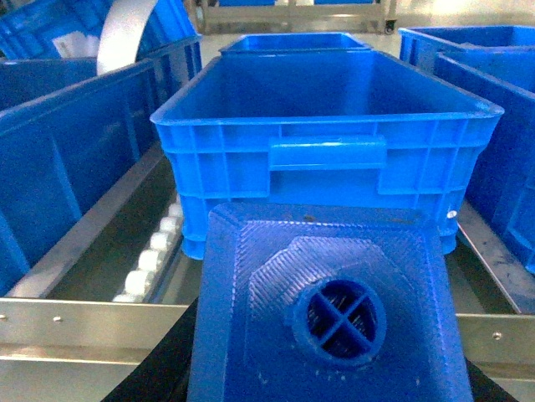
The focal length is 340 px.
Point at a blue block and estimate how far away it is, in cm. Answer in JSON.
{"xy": [326, 305], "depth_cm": 6.1}
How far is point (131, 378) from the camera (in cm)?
6.7
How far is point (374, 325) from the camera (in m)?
0.060
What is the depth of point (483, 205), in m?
0.415
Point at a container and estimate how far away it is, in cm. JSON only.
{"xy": [354, 129], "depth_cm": 29.1}
